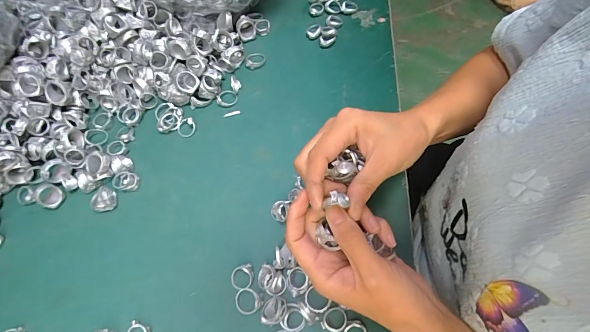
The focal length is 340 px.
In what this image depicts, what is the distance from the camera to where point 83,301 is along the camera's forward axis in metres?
0.337

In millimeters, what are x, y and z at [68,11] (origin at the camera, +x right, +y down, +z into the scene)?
(-279, -191, 419)

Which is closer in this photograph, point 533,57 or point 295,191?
point 533,57

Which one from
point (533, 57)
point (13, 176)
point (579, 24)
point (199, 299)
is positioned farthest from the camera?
point (13, 176)

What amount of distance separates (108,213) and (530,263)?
38.6cm

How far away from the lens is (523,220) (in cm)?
21.4

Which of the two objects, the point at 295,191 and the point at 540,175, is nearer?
the point at 540,175

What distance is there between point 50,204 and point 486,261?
0.427m

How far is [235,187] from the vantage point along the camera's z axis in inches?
14.94

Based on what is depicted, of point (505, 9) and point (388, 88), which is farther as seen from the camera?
point (505, 9)

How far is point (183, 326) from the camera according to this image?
1.049 feet

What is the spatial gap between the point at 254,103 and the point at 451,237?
266 millimetres

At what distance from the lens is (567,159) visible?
19.8 centimetres

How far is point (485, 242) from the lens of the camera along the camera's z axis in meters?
0.233

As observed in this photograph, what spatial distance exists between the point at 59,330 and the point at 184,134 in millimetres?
232

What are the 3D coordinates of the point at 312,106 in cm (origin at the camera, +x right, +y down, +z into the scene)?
(2.2, -7.3, 41.4)

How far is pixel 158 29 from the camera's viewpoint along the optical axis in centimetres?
44.0

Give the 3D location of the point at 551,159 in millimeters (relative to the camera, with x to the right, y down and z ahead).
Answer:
(157, -4, 206)

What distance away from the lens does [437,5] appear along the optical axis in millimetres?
1460

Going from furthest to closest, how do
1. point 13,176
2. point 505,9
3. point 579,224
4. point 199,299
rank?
point 505,9, point 13,176, point 199,299, point 579,224

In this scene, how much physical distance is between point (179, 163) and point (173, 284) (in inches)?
5.32

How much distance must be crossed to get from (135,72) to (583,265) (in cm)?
46.8

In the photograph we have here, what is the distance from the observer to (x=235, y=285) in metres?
0.328
